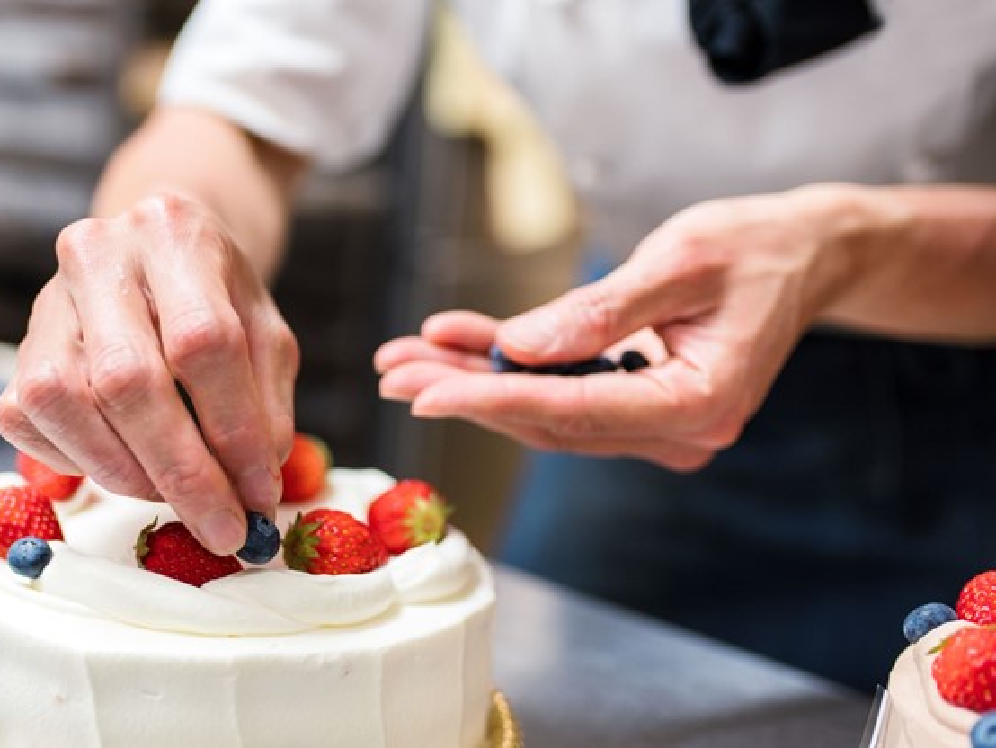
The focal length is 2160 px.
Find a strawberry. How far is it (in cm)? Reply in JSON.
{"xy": [331, 543], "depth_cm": 69.4}
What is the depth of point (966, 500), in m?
0.953
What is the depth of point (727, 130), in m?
0.955
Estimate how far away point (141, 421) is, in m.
0.645
